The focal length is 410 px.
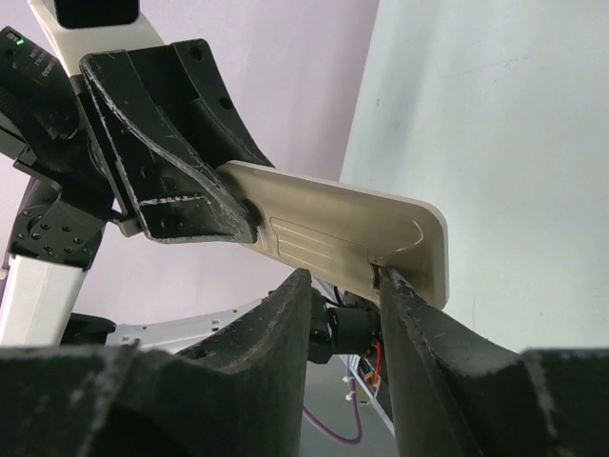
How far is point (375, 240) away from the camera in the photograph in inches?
5.82

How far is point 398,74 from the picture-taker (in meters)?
0.603

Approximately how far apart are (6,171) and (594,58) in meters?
0.791

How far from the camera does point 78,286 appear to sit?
14.98 inches

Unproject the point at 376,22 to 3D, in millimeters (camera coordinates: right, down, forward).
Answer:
(126, -360, 703)

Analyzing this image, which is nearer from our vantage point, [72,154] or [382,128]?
[72,154]

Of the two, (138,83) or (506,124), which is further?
(506,124)

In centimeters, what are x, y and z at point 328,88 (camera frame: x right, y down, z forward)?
(4.8, -26.7, 77.8)

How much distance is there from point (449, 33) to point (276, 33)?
346 millimetres

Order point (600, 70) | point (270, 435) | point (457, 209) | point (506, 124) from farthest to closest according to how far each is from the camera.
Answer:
point (457, 209), point (506, 124), point (600, 70), point (270, 435)

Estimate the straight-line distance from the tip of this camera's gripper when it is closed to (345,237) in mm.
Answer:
17

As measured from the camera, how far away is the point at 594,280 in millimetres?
277

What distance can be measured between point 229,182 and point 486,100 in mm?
329

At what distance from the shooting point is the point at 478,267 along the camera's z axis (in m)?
0.394

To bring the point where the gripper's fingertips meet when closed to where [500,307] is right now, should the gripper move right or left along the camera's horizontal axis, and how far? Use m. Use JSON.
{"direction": "right", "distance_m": 0.165}

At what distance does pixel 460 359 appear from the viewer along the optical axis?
6.7cm

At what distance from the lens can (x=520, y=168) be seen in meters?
0.358

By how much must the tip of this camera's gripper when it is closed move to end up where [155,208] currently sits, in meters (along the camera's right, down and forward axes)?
(-0.096, -0.028, 0.084)

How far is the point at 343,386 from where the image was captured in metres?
0.643

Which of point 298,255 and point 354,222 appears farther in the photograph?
point 298,255

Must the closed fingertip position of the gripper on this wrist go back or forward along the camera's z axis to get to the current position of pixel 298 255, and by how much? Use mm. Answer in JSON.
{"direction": "forward", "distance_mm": 34}

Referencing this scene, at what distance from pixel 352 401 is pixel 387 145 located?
1.255ft

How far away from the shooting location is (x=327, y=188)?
15.9cm

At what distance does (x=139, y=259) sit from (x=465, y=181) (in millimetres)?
590

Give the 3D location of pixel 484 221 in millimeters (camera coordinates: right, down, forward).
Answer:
(180, -7, 393)

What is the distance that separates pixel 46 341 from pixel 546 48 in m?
0.542

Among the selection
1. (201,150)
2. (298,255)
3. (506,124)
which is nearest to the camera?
(298,255)
